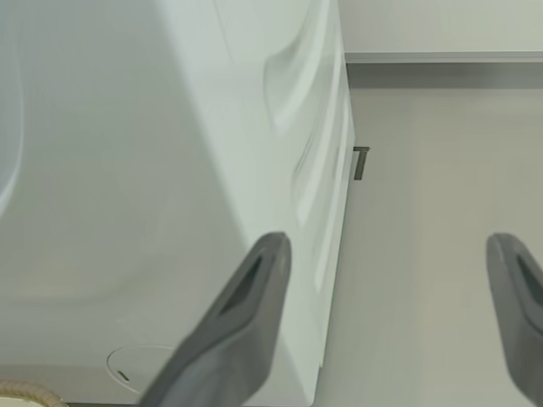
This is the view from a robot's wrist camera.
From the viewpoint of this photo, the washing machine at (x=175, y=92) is 0.251 m away.
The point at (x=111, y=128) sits 0.271 m from the camera.
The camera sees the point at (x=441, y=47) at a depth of 0.783 m.
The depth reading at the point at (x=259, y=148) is 0.337 m.
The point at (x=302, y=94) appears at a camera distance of 0.455 m.
